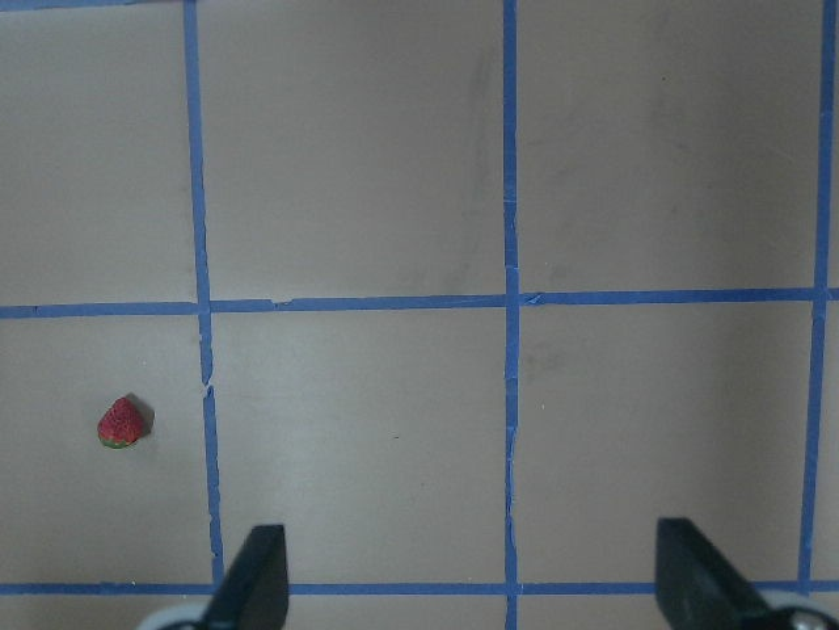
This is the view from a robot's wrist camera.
Lateral shift needed to align the end effector with the strawberry? (Unit: inches)
Left 10 in
Would the hand remain short of the strawberry following a 30 in forward move along its axis?
No
